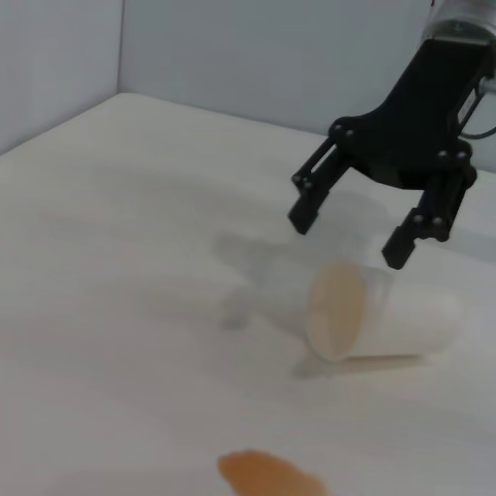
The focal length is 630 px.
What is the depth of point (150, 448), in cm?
35.7
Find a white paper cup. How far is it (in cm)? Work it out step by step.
Pixel: (364, 314)
Edges: (308, 312), (463, 312)
Apparent size = 463 − 308 = 155 px
Real size ≈ 10.9 cm
Depth = focal length × real size ÷ apparent size = 630 × 10.9 ÷ 155 = 44.3 cm
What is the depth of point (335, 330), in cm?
44.2
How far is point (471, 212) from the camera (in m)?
0.709
